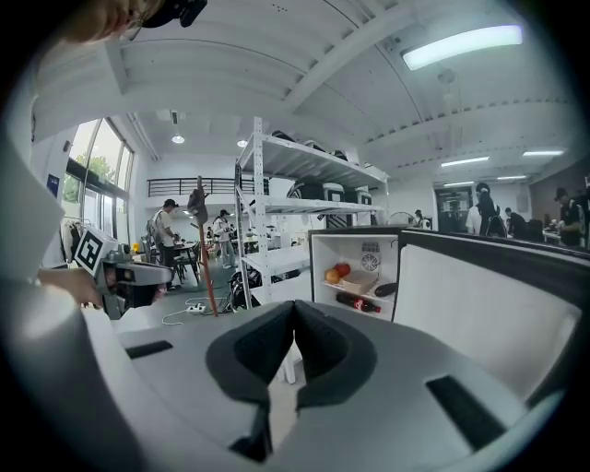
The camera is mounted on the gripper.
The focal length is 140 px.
**Question:** Which one is closer up, pixel (277, 150) or the red-labelled bottle? Don't guess: give none if it isn't shown.
**Answer:** the red-labelled bottle

